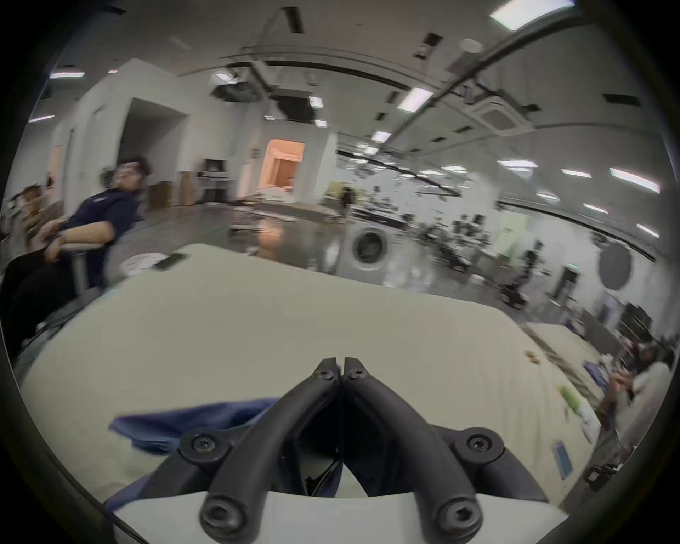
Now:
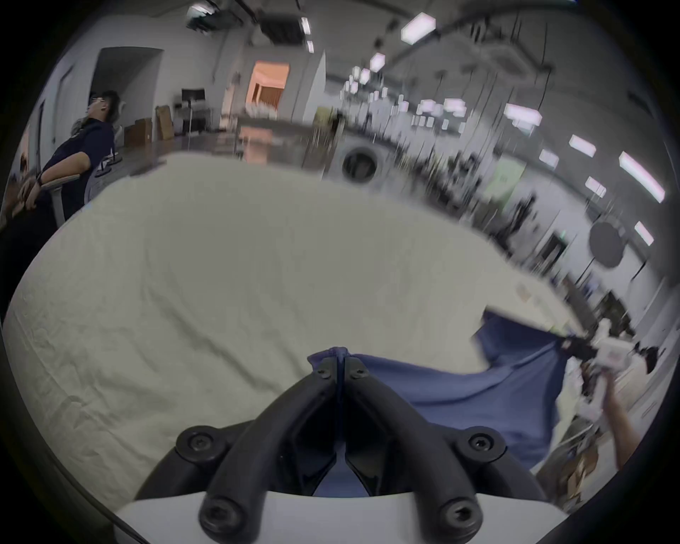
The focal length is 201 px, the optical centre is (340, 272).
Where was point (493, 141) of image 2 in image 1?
[494, 196]
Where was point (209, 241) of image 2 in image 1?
[233, 365]
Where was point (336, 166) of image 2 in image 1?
[347, 249]
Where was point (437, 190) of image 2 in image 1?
[445, 252]
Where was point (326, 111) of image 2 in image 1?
[337, 186]
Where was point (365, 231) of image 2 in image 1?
[376, 341]
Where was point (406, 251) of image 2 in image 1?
[415, 356]
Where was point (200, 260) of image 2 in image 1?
[227, 385]
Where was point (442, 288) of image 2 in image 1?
[449, 390]
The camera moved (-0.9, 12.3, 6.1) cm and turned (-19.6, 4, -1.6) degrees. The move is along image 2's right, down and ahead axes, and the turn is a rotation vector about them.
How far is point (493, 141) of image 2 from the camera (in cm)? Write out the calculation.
In image 1: (494, 196)
Lens distortion: too large to triangulate
Depth by eye: about 469.5 cm
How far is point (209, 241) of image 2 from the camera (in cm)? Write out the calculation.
In image 1: (233, 365)
Lens distortion: too large to triangulate
Depth by eye: about 33.2 cm
